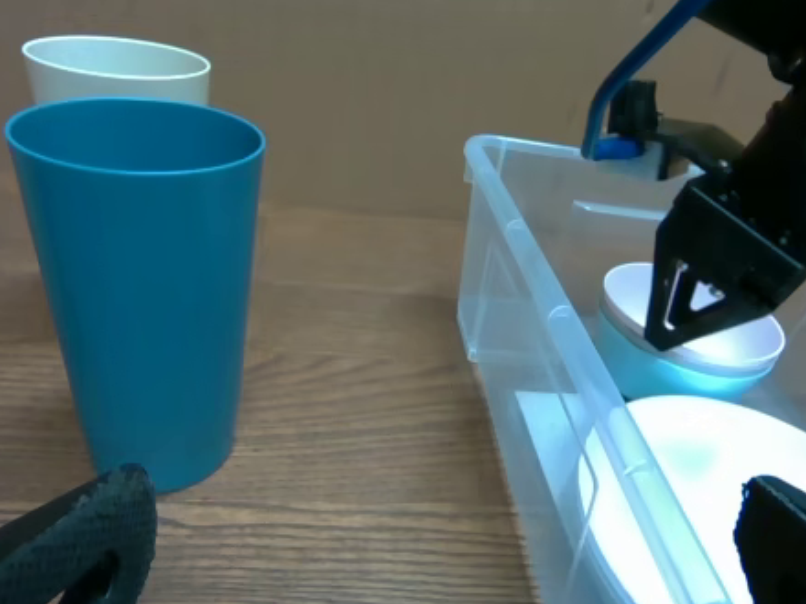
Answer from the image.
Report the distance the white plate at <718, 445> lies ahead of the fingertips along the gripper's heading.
roughly 0.197 m
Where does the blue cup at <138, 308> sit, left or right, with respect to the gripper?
left
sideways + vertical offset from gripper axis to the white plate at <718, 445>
0.155 m to the right, 0.162 m down
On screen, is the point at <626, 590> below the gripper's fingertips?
yes
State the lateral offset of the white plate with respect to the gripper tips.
0.155 m to the right
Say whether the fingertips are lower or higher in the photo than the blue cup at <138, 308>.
lower
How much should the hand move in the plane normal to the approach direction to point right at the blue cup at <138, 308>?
0.118 m to the left, 0.034 m down
